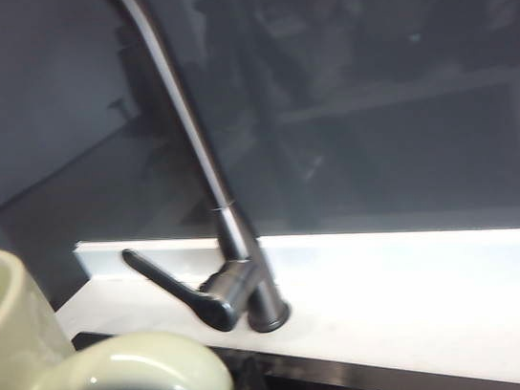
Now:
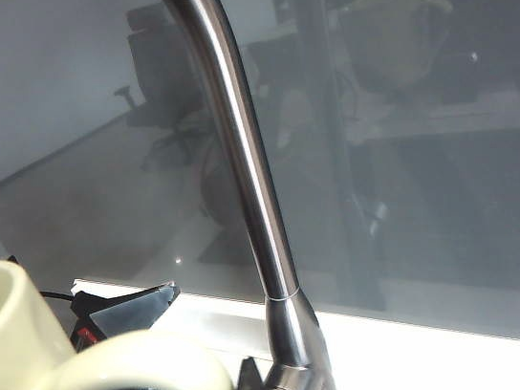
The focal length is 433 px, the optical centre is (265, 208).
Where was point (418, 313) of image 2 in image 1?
[334, 223]
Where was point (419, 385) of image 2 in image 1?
[342, 280]
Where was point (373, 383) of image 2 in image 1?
[310, 285]
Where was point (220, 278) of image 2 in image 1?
[189, 221]
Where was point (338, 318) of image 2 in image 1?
[279, 238]
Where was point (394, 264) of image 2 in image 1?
[310, 186]
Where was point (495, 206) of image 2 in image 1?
[366, 129]
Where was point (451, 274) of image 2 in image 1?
[350, 187]
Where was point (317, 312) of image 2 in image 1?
[265, 236]
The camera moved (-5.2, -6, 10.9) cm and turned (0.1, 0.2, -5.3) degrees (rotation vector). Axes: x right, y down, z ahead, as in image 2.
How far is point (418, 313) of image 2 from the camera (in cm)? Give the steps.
Same point in image 1: (334, 223)
Lens distortion: small
With the camera's turn undone = (334, 223) rotated by (-0.1, -0.2, 5.3) degrees = (331, 230)
Disparity in x = 331 - 418 = -87 px
Pixels from centre = 331 - 265 = 66 px
Depth = (focal length × move right - pixels from centre × move ahead) / disparity = (433 × (-5.2) - 66 × 10.9) / (-87) = (-2251.6 - 719.4) / (-87) = -2971 / (-87) = 34.1 cm
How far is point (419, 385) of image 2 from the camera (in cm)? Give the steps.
Same point in image 1: (342, 280)
Lens distortion: small
With the camera's turn undone = (342, 280) rotated by (-0.1, -0.2, 5.3) degrees = (333, 287)
Disparity in y = 287 - 385 = -98 px
Pixels from centre = 287 - 208 = 79 px
Depth = (focal length × move down - pixels from centre × move ahead) / disparity = (433 × (-6) - 79 × 10.9) / (-98) = (-2598 - 861.1) / (-98) = -3459.1 / (-98) = 35.3 cm
